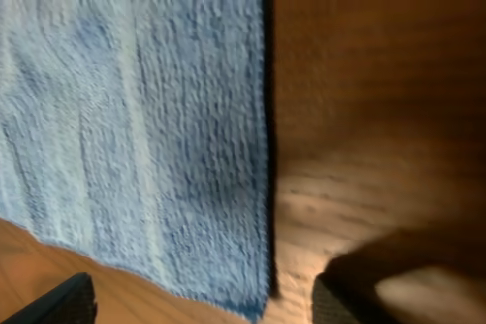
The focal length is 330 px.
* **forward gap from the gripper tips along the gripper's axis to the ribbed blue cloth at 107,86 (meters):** 0.065
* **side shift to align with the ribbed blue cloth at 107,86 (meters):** left: 0.039
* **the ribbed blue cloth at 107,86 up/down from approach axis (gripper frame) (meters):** up: 0.050
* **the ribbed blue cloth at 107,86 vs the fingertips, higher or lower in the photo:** higher
